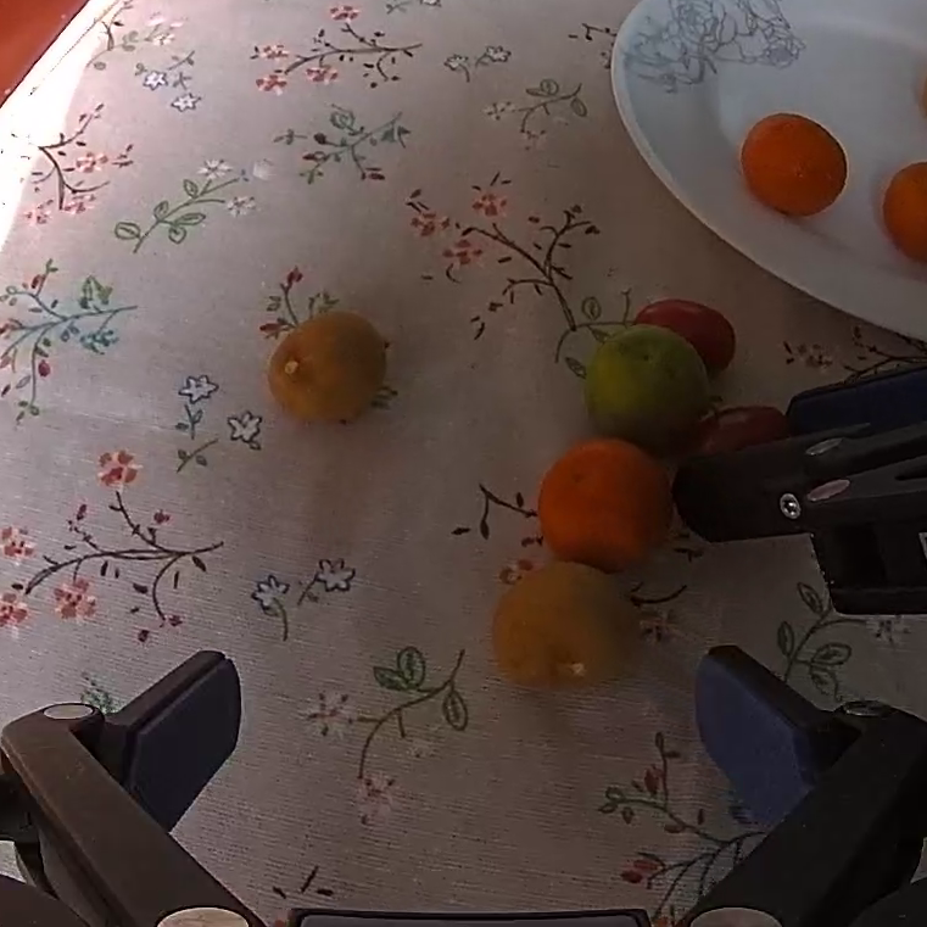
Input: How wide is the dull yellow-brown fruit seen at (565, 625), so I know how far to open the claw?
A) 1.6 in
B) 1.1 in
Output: B
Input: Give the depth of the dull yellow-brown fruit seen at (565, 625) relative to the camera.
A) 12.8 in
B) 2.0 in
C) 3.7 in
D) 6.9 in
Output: D
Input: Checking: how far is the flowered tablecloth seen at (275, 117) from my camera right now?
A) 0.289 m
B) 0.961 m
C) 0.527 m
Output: A
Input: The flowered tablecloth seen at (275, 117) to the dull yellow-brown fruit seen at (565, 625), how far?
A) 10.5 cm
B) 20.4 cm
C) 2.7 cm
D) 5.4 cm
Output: B
